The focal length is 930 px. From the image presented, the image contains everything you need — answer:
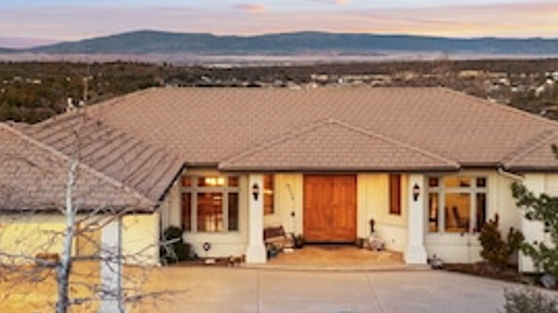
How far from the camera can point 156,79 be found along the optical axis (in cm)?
7391

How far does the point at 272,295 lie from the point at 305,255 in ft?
15.2

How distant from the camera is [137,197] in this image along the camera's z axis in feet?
51.3

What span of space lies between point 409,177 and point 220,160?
4.41m

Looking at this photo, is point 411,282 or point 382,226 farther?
point 382,226

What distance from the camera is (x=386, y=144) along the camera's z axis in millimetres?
21700

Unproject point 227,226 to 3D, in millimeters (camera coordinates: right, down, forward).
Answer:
(-1249, 1700, 22353)

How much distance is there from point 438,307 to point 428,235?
5.73 meters

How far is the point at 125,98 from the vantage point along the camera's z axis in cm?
2616

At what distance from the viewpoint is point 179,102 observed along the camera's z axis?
26245 mm

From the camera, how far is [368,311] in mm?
16009

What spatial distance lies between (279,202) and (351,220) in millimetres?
1895

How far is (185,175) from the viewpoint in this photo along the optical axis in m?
22.4

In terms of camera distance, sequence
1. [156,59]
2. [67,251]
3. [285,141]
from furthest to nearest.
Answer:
[156,59] > [285,141] > [67,251]

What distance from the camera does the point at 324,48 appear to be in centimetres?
7726

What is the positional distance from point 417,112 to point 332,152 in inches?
186

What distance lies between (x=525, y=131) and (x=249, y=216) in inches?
284

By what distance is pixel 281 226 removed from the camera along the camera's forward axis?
22.8 meters

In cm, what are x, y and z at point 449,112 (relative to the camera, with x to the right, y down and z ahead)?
(453, -115, 2501)

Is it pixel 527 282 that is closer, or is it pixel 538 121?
pixel 527 282

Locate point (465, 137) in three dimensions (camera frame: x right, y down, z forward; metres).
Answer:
(4.61, -0.45, 23.18)

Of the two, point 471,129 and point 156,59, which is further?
point 156,59

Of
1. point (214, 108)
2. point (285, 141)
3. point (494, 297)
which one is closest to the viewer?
point (494, 297)
